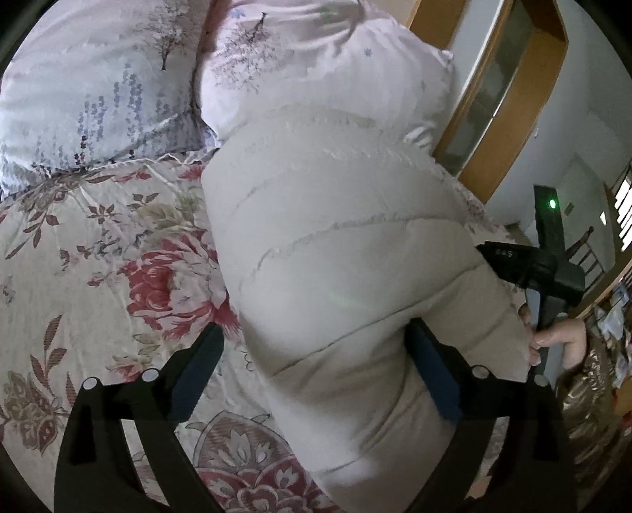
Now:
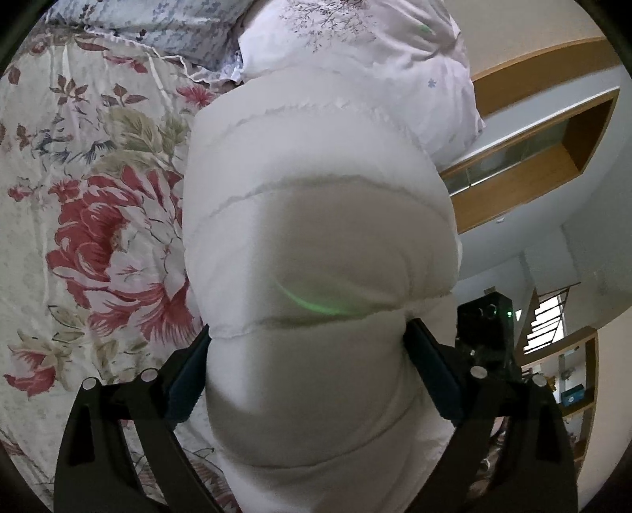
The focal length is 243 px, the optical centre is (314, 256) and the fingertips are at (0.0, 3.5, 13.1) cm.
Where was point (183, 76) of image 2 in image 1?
[178, 165]
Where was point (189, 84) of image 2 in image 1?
[185, 168]
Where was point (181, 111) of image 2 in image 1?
[188, 189]
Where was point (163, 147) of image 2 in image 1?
[184, 217]
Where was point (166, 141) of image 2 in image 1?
[185, 213]
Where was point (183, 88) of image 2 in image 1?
[183, 173]
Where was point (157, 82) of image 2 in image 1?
[161, 179]
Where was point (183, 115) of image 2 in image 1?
[191, 191]
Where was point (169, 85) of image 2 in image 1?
[172, 177]
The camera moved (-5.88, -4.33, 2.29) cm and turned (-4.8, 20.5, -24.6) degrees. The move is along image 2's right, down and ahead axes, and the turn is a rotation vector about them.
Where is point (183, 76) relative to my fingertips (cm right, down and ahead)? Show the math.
In image 1: (178, 165)
Lens distortion: too large to triangulate
Depth ≈ 16.7 cm
Right of the camera ≈ -13.2 cm
Down from the camera ≈ -18.2 cm
Offset = (right, down, depth) - fingertips = (-13.2, -18.2, 16.7) - (0.0, 3.5, 13.1) = (-13.2, -21.7, 3.6) cm
If I closed now, would that point be between the fingertips? no
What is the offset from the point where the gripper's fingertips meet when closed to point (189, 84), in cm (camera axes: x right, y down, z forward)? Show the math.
In image 1: (185, 168)
Lens distortion: too large to triangulate
Depth ≈ 17.1 cm
Right of the camera ≈ -12.4 cm
Down from the camera ≈ -17.1 cm
Offset = (right, down, depth) - fingertips = (-12.4, -17.1, 17.1) - (0.0, 3.5, 13.1) = (-12.4, -20.6, 4.0) cm
If I closed now, would that point be between the fingertips? no
